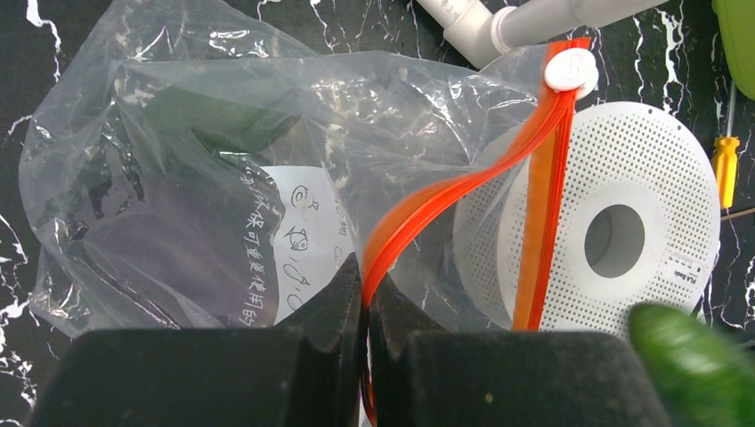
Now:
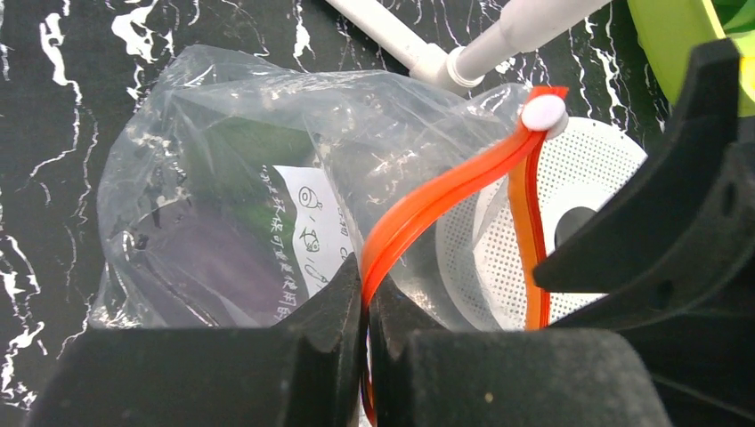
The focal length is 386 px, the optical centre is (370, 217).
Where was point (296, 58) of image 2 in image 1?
[313, 6]
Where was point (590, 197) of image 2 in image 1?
[631, 196]
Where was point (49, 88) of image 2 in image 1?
[22, 28]
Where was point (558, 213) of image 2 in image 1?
[594, 211]
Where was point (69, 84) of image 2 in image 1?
[46, 24]
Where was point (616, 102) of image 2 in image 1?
[672, 78]
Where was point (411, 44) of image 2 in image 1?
[450, 0]
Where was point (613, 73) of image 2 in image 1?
[676, 43]
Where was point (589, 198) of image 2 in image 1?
[630, 197]
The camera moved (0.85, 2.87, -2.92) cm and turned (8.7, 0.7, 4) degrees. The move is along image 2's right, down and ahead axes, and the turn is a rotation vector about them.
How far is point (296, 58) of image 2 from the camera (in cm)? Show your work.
Match in image 1: (313, 6)
Lens distortion: small
With the camera's turn undone = (313, 6) rotated by (-8.7, -0.7, -4) degrees = (300, 81)
Shift in y = 81 - 58 = 23 px
Pixels from centre = 81 - 217 = -136 px
Depth = (focal length × move down - pixels from centre × move ahead) / shift = (386 × 2.87 - (-136) × (-2.92)) / 23 = (1107.82 - 397.12) / 23 = 710.7 / 23 = 30.9 cm
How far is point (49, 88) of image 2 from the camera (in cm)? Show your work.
Match in image 1: (22, 28)
Lens distortion: small
With the camera's turn undone = (22, 28) rotated by (-8.7, -0.7, -4) degrees = (23, 118)
Shift in y = 118 - 88 = 30 px
Pixels from centre = 118 - 217 = -99 px
Depth = (focal length × move down - pixels from centre × move ahead) / shift = (386 × 2.87 - (-99) × (-2.92)) / 30 = (1107.82 - 289.08) / 30 = 818.74 / 30 = 27.3 cm
